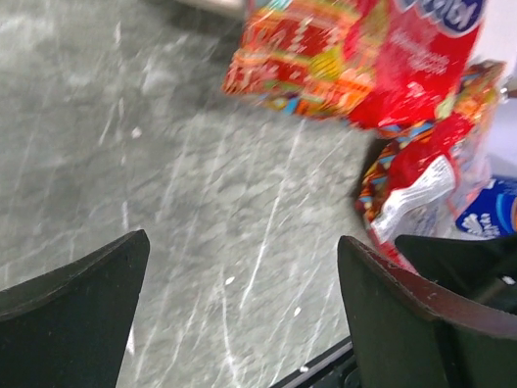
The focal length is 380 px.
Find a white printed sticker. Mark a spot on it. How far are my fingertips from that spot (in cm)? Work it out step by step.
Where the fingertips would meet: at (240, 242), depth: about 14.9 cm
White printed sticker: at (437, 181), depth: about 37.7 cm
Forward = object depth - fingertip depth = 37.7 - 14.9 = 22.8 cm
Right of the fingertips: about 18.5 cm
Down from the fingertips: about -3.2 cm
Total distance = sqrt(forward^2 + right^2 + down^2) = sqrt(22.8^2 + 18.5^2 + (-3.2)^2) = 29.5 cm
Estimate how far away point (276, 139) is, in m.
0.314
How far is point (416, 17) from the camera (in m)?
0.229
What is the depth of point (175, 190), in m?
0.260
